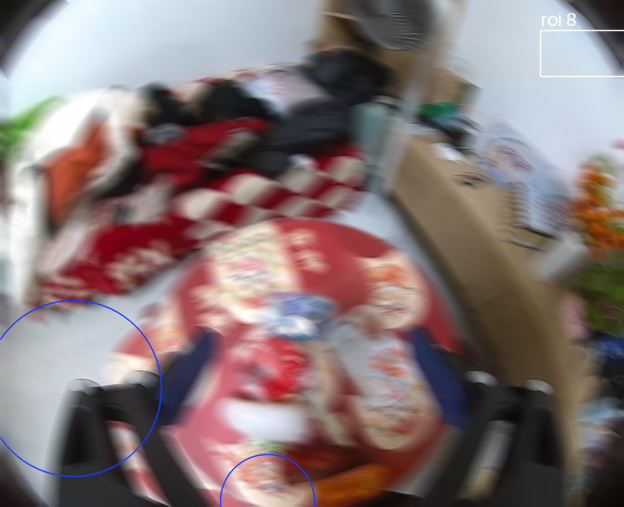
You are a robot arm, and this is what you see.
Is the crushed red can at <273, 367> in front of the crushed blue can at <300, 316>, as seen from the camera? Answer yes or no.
yes
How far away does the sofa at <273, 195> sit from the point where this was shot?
approx. 31.1 in
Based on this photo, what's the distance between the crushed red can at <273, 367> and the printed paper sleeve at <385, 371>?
approx. 7.5 in
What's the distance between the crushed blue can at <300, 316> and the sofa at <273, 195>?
approx. 20.0 in
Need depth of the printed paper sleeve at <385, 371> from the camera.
approx. 14.5 in
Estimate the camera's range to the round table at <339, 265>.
approx. 18.5 in
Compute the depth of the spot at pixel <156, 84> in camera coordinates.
approx. 25.4 in
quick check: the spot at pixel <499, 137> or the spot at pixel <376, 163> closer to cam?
the spot at pixel <499, 137>
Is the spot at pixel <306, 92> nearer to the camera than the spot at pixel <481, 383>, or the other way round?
the spot at pixel <481, 383>
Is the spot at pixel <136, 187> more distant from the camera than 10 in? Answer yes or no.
yes
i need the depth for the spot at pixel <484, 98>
approx. 25.4 in
